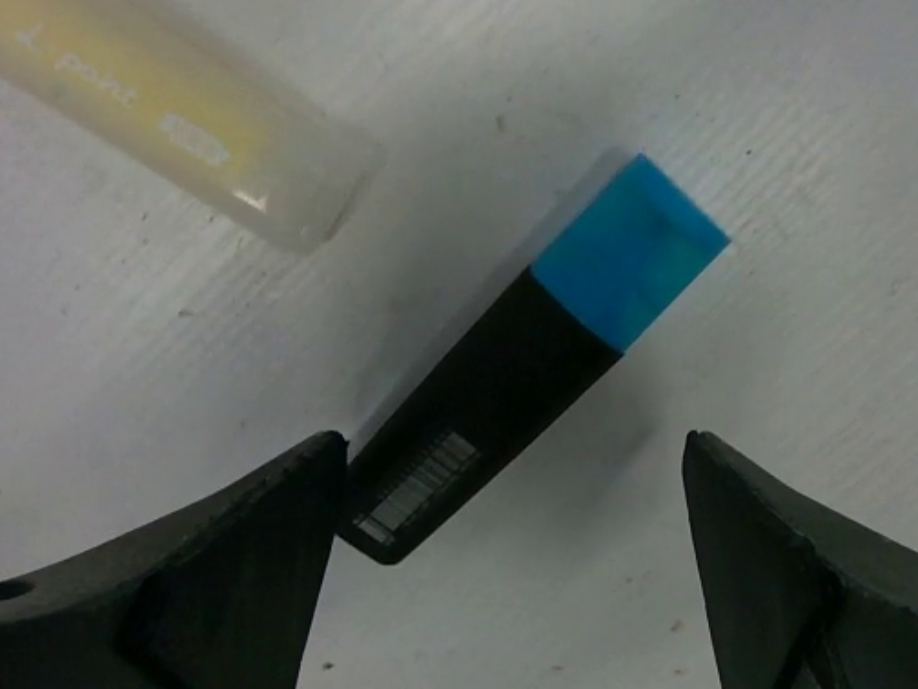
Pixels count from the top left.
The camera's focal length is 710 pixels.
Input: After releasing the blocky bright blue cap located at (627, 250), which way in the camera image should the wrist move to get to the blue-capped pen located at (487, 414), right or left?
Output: left
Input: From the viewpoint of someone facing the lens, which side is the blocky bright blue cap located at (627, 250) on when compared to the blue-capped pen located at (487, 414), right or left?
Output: left
